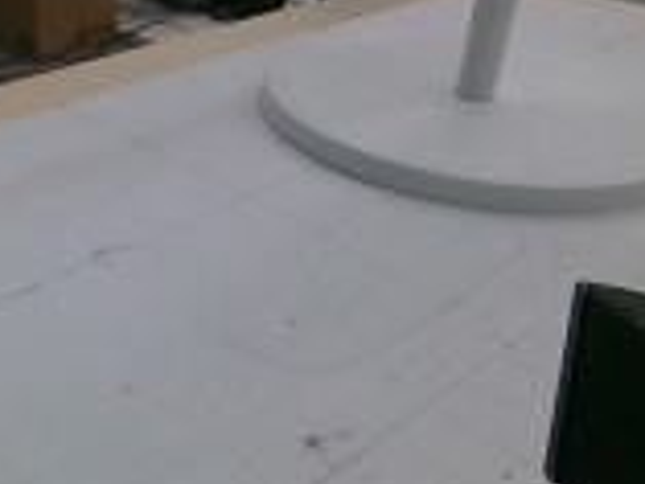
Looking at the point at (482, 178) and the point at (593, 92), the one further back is the point at (593, 92).
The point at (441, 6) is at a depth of 66.8 cm.
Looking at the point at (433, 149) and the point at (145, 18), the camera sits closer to the point at (433, 149).
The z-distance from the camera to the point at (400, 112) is 44.9 cm.
